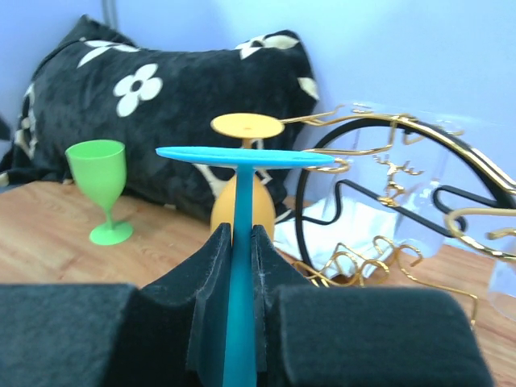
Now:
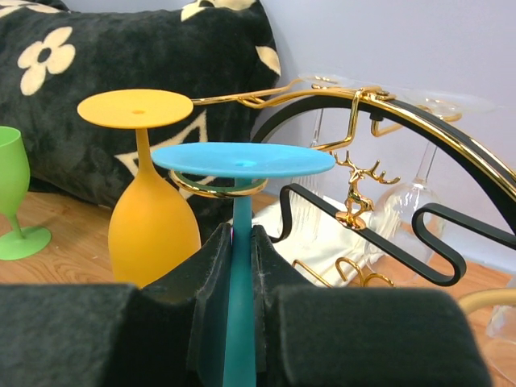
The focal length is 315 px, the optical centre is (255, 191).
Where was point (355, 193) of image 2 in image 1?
[392, 182]
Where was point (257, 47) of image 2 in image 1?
[299, 79]
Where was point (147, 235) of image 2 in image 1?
hidden
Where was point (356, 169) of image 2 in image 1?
[392, 166]
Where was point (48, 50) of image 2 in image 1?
[140, 82]
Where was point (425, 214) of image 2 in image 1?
[442, 192]
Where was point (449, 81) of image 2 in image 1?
[456, 105]
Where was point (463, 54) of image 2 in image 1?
[467, 84]
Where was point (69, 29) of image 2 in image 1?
[155, 65]
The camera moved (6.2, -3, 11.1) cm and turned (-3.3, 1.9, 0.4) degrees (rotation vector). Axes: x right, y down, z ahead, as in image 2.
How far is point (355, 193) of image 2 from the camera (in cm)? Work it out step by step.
In image 1: (392, 182)
Lens distortion: small
Corrected for the turn = (392, 182) rotated by (3.3, -1.9, -0.4) degrees = (380, 163)
Disparity in y = 163 - 193 = -30 px
Pixels from centre = 163 - 191 = -28 px
Depth = (focal length * move down - pixels from centre * move ahead) / disparity = (315 * (-3) - (-28) * 11.1) / (-30) = (-945 - (-310.8)) / (-30) = -634.2 / (-30) = 21.1 cm
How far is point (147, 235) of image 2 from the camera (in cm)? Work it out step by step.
In image 1: hidden, so can't triangulate
Depth by eye ~ 24.3 cm
